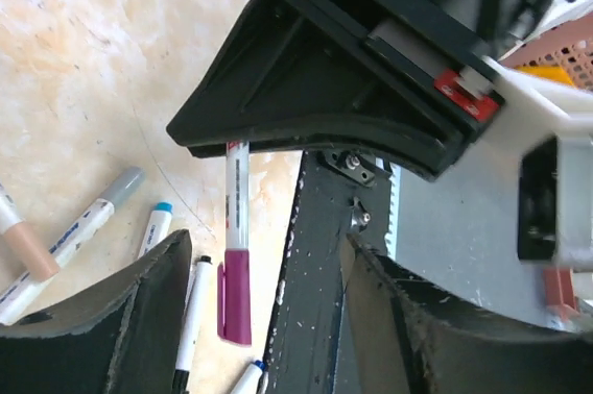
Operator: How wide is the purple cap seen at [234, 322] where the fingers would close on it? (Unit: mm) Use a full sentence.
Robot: From the image, the width of the purple cap seen at [234, 322] is estimated at 14 mm.
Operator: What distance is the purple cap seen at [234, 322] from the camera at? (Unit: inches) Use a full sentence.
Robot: The purple cap seen at [234, 322] has a depth from the camera of 6.8 in.
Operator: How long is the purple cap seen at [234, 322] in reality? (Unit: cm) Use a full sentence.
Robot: Tip to tip, the purple cap seen at [234, 322] measures about 3.9 cm.
